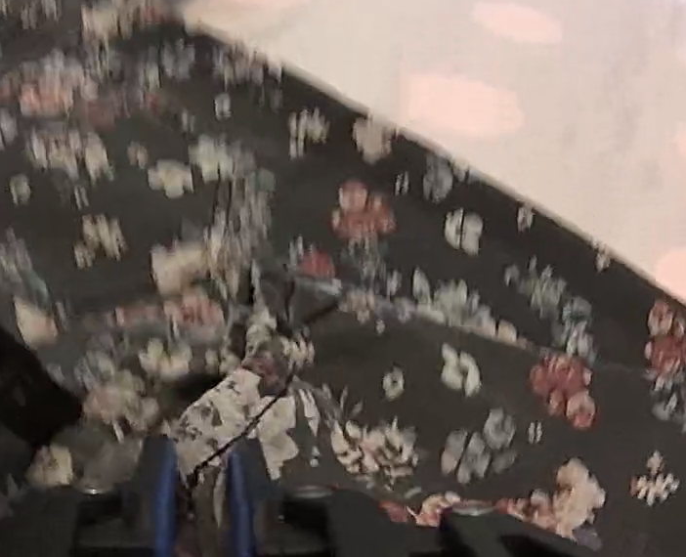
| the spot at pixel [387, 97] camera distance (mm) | 341 |
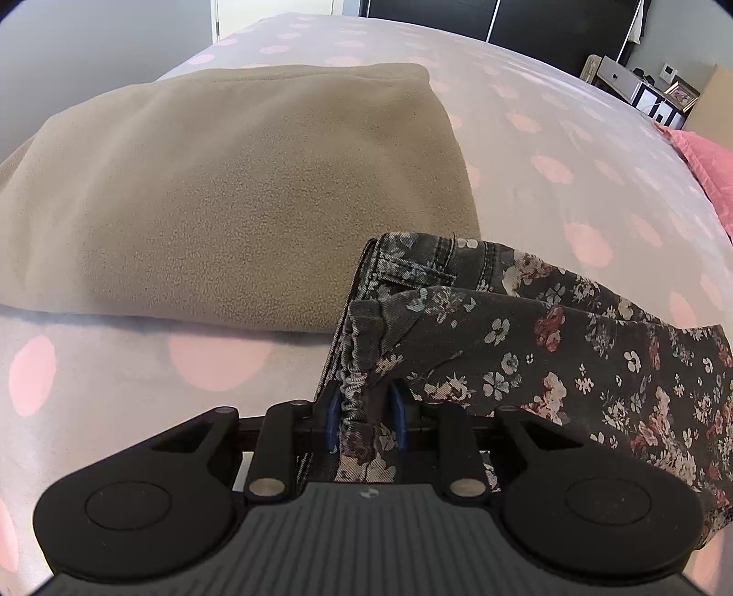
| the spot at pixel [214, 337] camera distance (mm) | 202 |
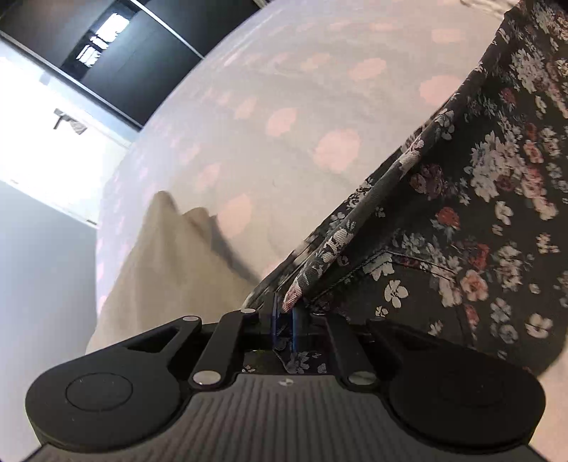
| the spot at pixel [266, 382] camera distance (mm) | 60 |
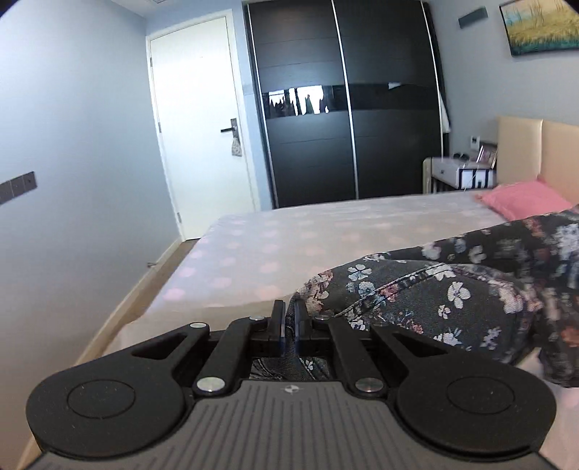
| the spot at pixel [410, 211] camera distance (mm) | 1078 |
